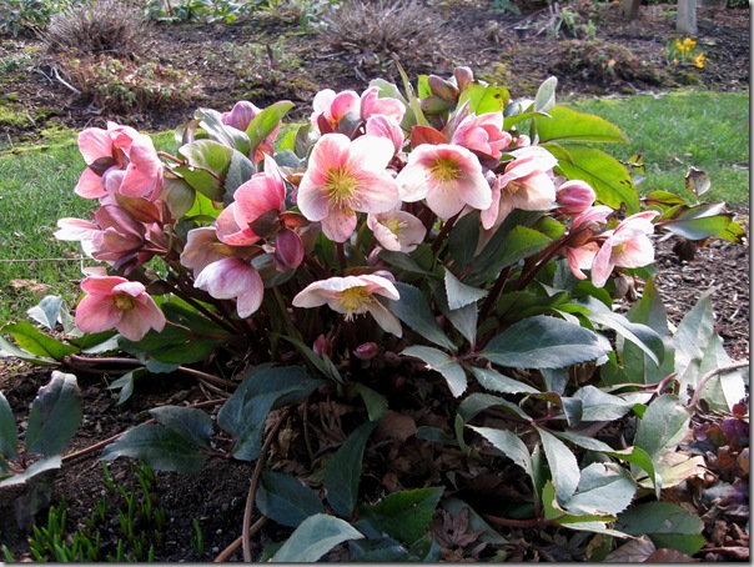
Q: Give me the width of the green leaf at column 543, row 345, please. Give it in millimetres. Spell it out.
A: Forty-one millimetres
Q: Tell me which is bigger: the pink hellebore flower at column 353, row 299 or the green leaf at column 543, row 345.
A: The green leaf
